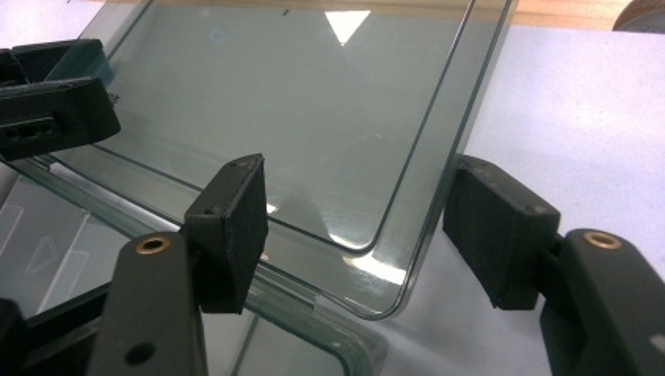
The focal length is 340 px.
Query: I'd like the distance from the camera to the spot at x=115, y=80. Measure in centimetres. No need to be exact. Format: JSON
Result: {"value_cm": 19}
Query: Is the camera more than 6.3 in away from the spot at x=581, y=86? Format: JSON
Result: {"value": false}
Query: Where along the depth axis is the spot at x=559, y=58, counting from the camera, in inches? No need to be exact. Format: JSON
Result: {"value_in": 4}
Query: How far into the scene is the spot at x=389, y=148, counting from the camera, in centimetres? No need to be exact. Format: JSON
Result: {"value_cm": 12}
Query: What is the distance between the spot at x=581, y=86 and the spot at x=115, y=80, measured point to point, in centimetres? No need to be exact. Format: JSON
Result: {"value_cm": 22}
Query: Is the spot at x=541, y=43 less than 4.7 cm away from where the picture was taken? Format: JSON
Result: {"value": false}
